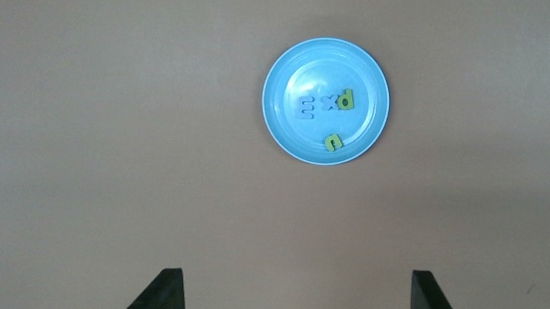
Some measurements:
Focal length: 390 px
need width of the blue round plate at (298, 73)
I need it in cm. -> Maybe 20.2 centimeters.
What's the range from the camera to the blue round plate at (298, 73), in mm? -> The depth is 616 millimeters.
